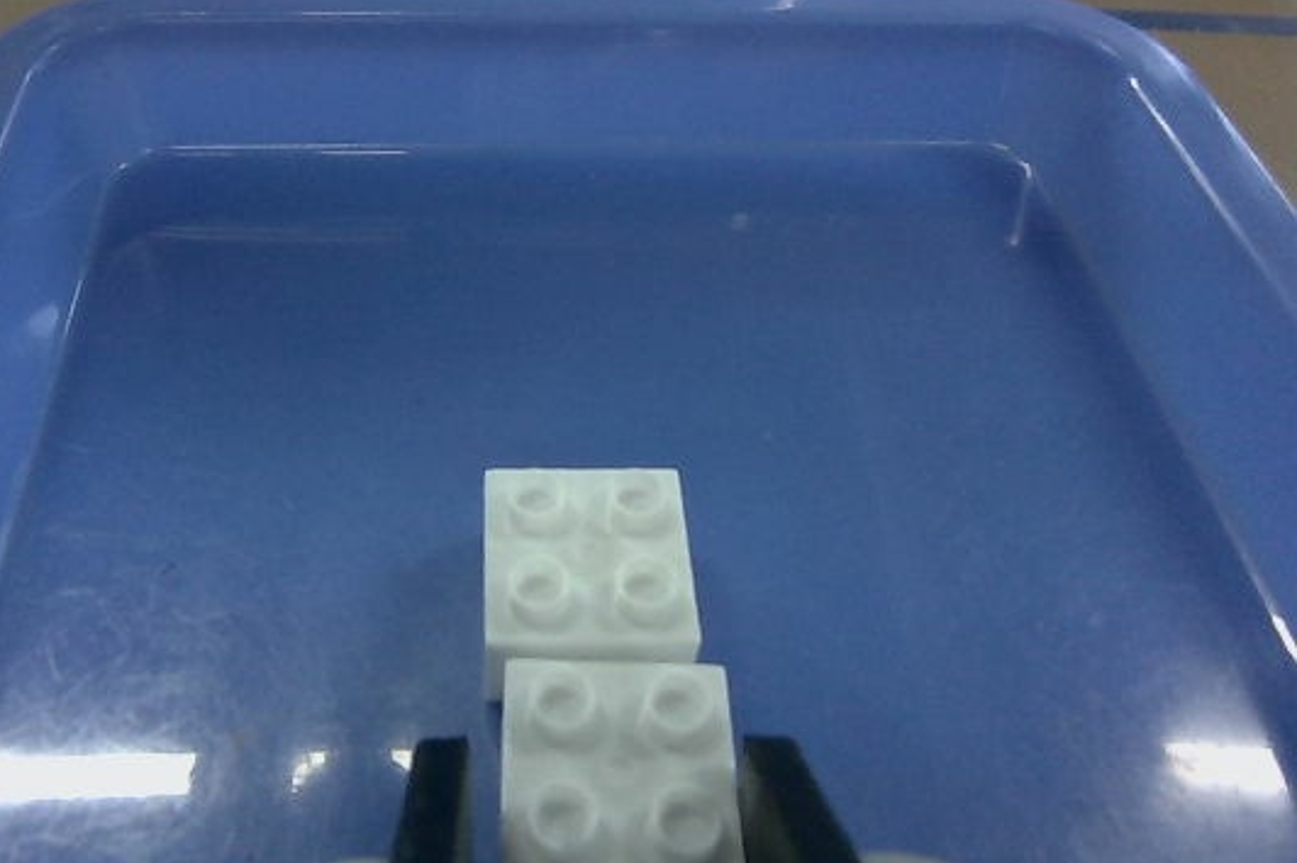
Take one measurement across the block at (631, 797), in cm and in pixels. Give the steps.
Real size ≈ 3.1 cm
Edge pixels: (500, 793), (734, 801)
Apparent size = sqrt((734 - 500)^2 + (801 - 793)^2) = 234 px
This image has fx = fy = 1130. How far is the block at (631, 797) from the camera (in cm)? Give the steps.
Distance = focal length * real size / apparent size = 1130 * 3.1 / 234 = 15.0 cm
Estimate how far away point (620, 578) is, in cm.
17.1
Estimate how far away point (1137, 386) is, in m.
0.23
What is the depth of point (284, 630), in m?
0.19
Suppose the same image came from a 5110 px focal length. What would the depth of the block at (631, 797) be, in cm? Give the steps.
Distance = focal length * real size / apparent size = 5110 * 3.1 / 234 = 67.7 cm
